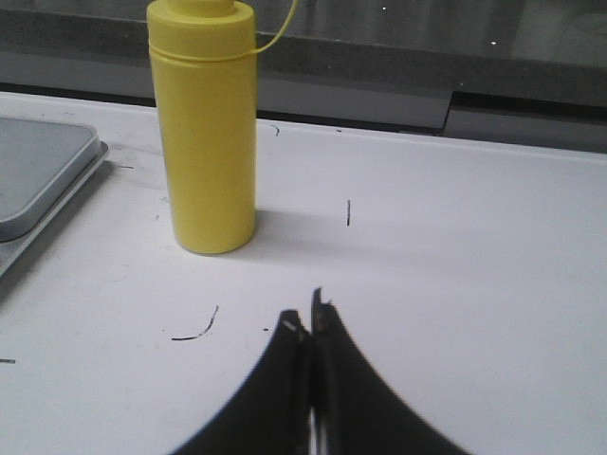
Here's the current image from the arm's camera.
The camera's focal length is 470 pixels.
Prompt: Taking depth into account, what's the distance between pixel [40, 74] and the bottle at pixel [204, 127], in centimeters? Roughly is fine. Just the number.
Response: 37

Prompt: Which one is deeper in the image, pixel [540, 274] or pixel [455, 413]?
Response: pixel [540, 274]

Prompt: What's the camera-distance offset of pixel [45, 59] beyond pixel [308, 412], in centimeters? Roughly is fine. Just the number.
Response: 43

